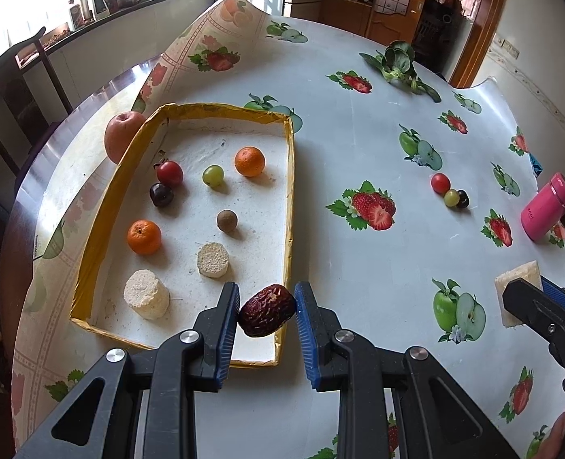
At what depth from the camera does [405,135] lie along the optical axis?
1.195 ft

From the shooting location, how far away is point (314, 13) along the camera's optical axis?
134.5 centimetres

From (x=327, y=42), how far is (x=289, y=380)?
0.601 m

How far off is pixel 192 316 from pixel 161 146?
0.233 meters

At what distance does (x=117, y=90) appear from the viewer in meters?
0.451

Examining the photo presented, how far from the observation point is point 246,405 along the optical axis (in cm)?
17.2

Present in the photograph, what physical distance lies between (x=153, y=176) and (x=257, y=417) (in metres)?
0.291

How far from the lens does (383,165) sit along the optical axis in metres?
0.336

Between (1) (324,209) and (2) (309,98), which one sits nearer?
(1) (324,209)

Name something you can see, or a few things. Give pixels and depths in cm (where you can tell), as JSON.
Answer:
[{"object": "dark small fruit", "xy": [463, 199], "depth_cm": 30.1}, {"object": "dark red date", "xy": [267, 316], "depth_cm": 10.8}, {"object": "yellow-rimmed tray", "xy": [290, 201], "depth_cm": 23.7}, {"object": "red apple", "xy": [121, 139], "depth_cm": 24.7}, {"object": "pink bottle", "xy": [546, 212]}]

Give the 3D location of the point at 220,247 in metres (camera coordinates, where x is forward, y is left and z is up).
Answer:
(0.228, 0.057, -0.017)

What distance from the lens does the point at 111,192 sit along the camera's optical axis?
8.50 inches

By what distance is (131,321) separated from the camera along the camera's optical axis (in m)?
0.194

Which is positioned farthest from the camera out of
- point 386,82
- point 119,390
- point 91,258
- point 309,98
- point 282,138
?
point 386,82

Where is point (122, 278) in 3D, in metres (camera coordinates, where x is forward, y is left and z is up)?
(0.214, 0.162, -0.051)

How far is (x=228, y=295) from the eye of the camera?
4.21 inches

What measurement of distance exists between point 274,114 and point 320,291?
0.229 m

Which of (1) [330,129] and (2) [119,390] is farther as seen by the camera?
(1) [330,129]
